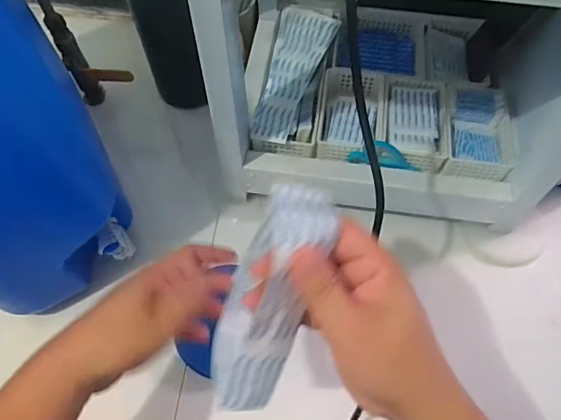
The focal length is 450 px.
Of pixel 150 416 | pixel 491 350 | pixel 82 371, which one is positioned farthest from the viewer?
pixel 491 350

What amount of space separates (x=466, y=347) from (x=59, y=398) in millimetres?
434

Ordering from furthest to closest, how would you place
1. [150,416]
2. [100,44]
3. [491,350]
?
1. [100,44]
2. [491,350]
3. [150,416]

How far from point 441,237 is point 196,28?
378 millimetres

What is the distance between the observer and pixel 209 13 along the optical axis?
34.2 centimetres

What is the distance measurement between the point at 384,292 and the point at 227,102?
243 millimetres

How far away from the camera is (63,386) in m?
0.303

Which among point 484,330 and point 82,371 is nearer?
point 82,371

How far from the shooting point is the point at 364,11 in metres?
0.639

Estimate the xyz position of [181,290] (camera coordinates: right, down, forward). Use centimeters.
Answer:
(-7.4, 6.1, 34.2)

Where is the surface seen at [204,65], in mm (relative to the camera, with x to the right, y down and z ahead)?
(-64, -123, 389)

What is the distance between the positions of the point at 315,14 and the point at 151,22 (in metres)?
0.217

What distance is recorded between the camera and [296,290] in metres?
0.278

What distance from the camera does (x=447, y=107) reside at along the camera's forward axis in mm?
545

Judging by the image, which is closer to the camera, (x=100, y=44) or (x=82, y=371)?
(x=82, y=371)

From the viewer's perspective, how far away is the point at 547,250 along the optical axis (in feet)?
1.764

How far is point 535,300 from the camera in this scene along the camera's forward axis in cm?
52.0

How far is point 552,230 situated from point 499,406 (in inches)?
8.80

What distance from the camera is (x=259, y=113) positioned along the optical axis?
524 mm

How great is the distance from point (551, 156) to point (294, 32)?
34.8 cm

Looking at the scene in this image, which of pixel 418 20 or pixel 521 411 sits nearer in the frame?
pixel 521 411

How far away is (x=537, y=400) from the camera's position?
1.515ft

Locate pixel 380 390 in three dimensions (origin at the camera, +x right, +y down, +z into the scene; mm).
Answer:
(58, 105, 259)
